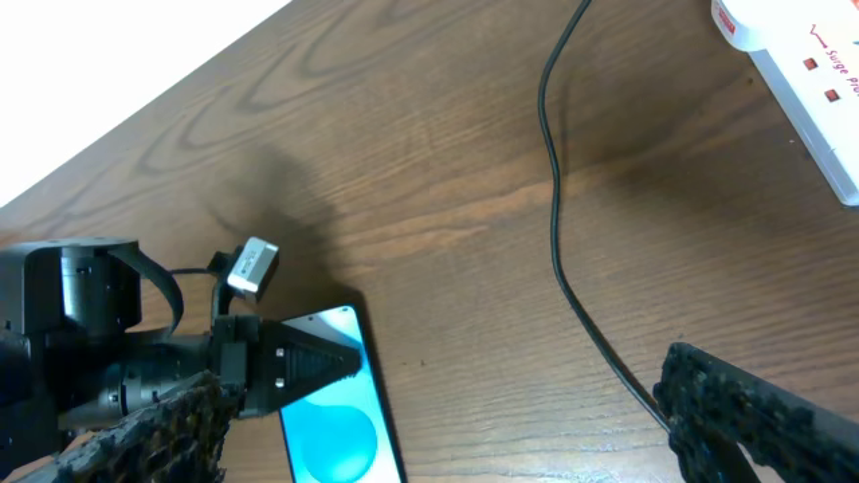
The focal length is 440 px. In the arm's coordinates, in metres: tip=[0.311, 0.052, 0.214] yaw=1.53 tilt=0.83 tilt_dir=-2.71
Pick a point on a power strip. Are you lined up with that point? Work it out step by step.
Power strip: at (797, 35)
Spot straight below the gripper: (579, 380)
Gap right in the image ~ 0.143 m
Gap up in the image ~ 0.190 m
Image right, in the arm's axes = (cos(yaw), sin(yaw)) = (cos(1.53), sin(1.53)) = (0.041, 0.999)
Image up, in the arm's axes = (-sin(yaw), cos(yaw)) = (-0.999, 0.041)
Move = gap right * image right + gap up * image up = 0.143 * (0.041, 0.999) + 0.190 * (-0.999, 0.041) = (-0.184, 0.151) m
New position = tip + move = (0.311, 0.052) + (-0.184, 0.151) = (0.127, 0.203) m
Length of the move = sqrt((-0.184)**2 + 0.151**2) = 0.238 m
Lined up (within 0.02 m)? 0.238 >= 0.02, so no
